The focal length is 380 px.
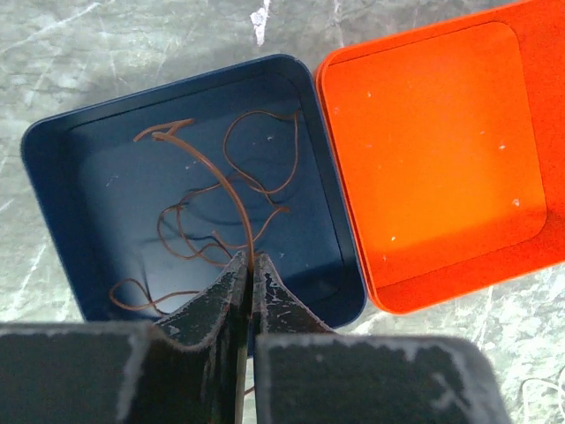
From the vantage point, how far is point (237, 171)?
29.3 cm

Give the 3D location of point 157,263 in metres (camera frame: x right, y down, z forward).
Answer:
(-0.098, 0.040, 0.294)

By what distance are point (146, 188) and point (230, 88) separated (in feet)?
0.323

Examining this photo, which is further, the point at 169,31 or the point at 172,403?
the point at 169,31

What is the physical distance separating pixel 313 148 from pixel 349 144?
29 millimetres

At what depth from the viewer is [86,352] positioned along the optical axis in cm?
3.2

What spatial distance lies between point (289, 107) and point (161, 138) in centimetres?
9.9

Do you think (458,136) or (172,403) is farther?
(458,136)

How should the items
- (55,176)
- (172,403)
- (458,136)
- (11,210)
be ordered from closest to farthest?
(172,403)
(55,176)
(11,210)
(458,136)

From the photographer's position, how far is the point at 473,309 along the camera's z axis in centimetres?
33.9

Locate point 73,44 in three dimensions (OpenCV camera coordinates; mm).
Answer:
(-150, -120, 267)

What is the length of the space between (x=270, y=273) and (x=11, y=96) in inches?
10.36

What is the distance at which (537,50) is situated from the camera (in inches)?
11.66

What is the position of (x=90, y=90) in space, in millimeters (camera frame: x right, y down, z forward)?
(-140, -89, 273)

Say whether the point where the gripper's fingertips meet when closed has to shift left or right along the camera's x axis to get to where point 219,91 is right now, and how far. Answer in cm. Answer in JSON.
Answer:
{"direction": "left", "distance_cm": 3.6}

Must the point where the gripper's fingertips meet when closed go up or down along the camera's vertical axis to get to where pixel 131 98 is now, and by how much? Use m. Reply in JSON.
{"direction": "up", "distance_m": 0.087}

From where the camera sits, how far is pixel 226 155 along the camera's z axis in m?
0.290

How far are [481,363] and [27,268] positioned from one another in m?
0.328

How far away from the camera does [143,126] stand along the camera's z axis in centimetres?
27.9

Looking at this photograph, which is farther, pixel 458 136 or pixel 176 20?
pixel 458 136

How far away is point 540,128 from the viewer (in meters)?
0.315

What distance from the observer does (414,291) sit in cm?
29.6

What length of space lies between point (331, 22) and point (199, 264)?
0.697 ft

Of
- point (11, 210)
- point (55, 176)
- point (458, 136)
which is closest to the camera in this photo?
point (55, 176)

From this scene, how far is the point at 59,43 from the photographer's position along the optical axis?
26.6cm

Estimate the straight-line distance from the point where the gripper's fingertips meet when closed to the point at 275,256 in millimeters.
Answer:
159

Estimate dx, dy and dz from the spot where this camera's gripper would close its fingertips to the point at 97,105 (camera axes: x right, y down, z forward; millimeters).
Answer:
(-97, -81, 71)
